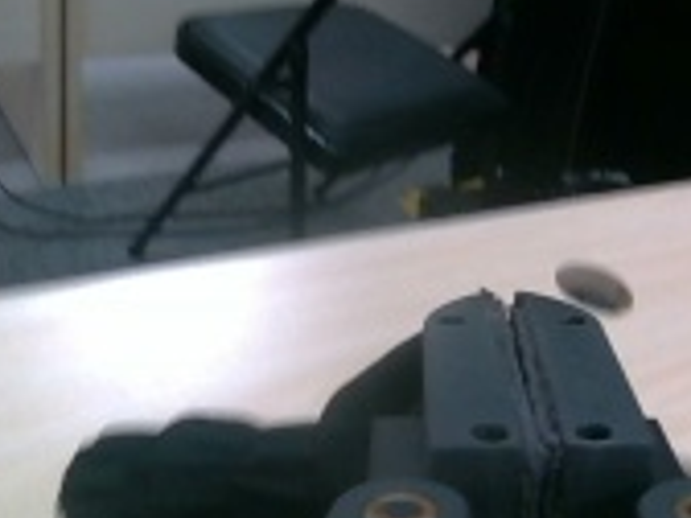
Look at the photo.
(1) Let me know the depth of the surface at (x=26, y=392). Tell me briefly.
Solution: Relative to the camera, the surface at (x=26, y=392) sits at a depth of 39.8 centimeters.
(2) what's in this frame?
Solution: A dark two-jawed gripper is held over a light wood-look tabletop, with a black padded folding chair on grey carpet behind it.
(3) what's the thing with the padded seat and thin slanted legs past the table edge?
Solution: It's a black folding chair.
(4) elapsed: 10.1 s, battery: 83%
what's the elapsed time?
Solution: 10.1 s
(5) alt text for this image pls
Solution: Wrist-camera view of a closed gripper over a pale table, with a chair in the background.
